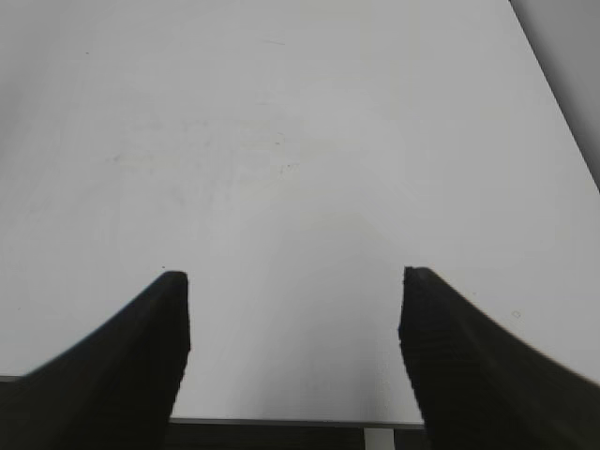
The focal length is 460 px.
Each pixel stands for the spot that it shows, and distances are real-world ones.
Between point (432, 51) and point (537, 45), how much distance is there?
14.8cm

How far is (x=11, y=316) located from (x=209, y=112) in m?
0.271

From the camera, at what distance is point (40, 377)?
0.241 feet

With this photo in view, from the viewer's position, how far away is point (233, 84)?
0.538 m

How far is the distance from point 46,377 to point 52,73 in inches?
22.01

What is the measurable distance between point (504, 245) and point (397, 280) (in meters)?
0.108

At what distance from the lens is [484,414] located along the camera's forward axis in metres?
0.075

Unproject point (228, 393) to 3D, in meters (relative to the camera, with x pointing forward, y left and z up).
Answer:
(0.337, 0.054, -0.135)

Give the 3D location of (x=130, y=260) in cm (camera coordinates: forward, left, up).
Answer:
(39.9, 14.8, -4.5)

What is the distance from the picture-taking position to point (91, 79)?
0.535 metres

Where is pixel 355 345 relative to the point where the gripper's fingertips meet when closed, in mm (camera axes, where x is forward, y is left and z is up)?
(239, -43, -82)

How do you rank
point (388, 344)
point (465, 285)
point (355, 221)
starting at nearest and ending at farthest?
point (388, 344) → point (465, 285) → point (355, 221)

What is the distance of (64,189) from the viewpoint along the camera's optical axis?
44.1 cm

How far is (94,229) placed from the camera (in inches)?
16.38

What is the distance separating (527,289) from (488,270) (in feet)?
0.109

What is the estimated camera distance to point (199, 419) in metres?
0.328

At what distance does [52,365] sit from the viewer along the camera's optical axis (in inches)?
3.05

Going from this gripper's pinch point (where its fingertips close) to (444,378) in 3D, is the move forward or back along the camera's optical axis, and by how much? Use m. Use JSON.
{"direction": "back", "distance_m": 0.028}

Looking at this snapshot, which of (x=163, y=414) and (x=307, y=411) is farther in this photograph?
(x=307, y=411)

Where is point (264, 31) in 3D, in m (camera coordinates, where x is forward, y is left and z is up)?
(0.600, 0.049, 0.229)

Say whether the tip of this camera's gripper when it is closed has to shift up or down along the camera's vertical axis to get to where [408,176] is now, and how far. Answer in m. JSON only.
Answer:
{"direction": "up", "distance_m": 0.057}

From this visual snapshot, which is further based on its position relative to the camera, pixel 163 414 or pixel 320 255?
pixel 320 255

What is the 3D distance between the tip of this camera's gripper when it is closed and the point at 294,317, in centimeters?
25.9

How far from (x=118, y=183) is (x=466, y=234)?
1.091 feet

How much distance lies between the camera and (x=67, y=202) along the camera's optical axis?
1.419 feet

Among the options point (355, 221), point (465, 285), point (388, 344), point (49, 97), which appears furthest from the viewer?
point (49, 97)

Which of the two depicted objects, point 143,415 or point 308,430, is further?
point 308,430
